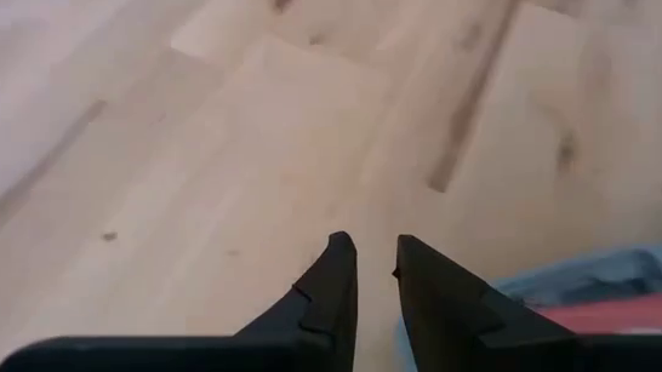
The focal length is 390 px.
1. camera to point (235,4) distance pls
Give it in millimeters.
242
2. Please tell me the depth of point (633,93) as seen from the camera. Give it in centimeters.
21.8
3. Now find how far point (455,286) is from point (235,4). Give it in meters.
0.228
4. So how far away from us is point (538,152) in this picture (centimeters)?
19.7
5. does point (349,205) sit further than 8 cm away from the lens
Yes.
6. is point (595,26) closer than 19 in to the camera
Yes.
